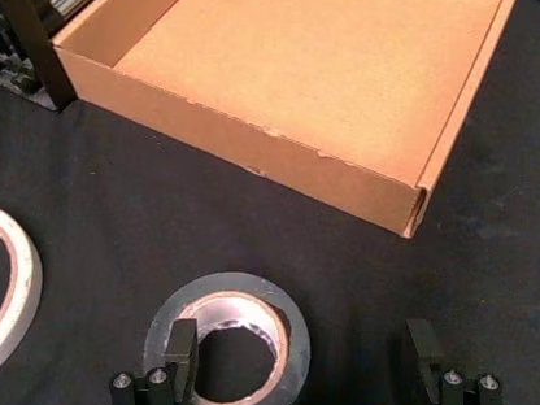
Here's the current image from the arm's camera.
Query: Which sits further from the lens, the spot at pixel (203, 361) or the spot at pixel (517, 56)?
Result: The spot at pixel (517, 56) is deeper.
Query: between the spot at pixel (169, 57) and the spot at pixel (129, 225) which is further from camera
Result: Farther: the spot at pixel (169, 57)
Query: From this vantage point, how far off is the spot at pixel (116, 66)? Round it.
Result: That's 30 cm.
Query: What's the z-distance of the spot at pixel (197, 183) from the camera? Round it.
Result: 25 cm or so.
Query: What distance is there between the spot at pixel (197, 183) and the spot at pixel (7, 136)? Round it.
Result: Best guess: 11 cm.
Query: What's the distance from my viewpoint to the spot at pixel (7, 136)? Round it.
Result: Approximately 28 cm.
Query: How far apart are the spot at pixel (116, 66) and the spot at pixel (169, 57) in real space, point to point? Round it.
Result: I'd say 3 cm.
